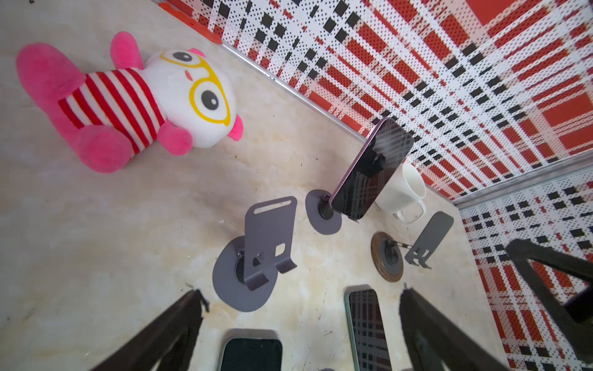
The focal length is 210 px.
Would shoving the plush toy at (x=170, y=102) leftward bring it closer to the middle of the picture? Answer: No
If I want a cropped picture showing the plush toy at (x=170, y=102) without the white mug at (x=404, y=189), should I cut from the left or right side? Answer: Right
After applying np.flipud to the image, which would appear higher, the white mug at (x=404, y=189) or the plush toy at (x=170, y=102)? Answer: The white mug
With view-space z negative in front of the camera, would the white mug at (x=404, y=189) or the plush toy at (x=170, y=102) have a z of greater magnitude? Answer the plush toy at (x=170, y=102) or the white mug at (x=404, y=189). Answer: The white mug
